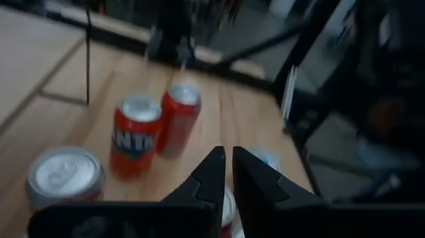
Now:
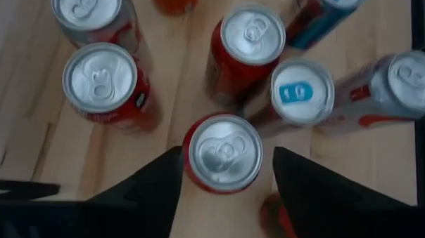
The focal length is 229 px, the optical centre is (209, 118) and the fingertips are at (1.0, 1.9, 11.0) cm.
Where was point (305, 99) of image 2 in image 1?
out of view
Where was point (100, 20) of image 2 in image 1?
[73, 189]
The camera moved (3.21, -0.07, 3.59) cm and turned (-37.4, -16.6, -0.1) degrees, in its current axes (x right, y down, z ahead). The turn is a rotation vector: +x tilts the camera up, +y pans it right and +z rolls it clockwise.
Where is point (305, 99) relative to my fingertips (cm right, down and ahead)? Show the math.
Match in image 1: out of view, so can't triangulate
Estimated depth ≈ 16.8 cm
Right of the camera = (x - centre x) * depth / focal length = (305 - 209) * 16.8 / 229 = 7.0 cm
Down from the camera = (y - centre y) * depth / focal length = (99 - 118) * 16.8 / 229 = -1.4 cm
Offset = (right, down, depth) - fingertips = (7.0, -1.4, 16.8) - (1.0, 1.9, 11.0) = (6.0, -3.3, 5.8) cm
If I closed now, would that point be between the fingertips? no
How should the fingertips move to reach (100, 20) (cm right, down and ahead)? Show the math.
Match in image 1: (73, 189)
Lens distortion: small
Corrected for the turn = (73, 189) rotated by (37.4, 16.6, 0.1) degrees = (151, 33)
Disparity in x = 151 - 100 = 51 px
Pixels from centre = 151 - 209 = -58 px
Depth = (focal length * move right - pixels from centre * move ahead) / disparity = (229 * 3.21 - (-58) * 3.59) / 51 = (735.09 - (-208.22)) / 51 = 943.31 / 51 = 18.5 cm
Right of the camera ≈ -8.9 cm
Down from the camera ≈ -8.1 cm
Offset = (right, down, depth) - fingertips = (-8.9, -8.1, 18.5) - (1.0, 1.9, 11.0) = (-9.9, -10.0, 7.5) cm
If I closed now, would that point be between the fingertips? no
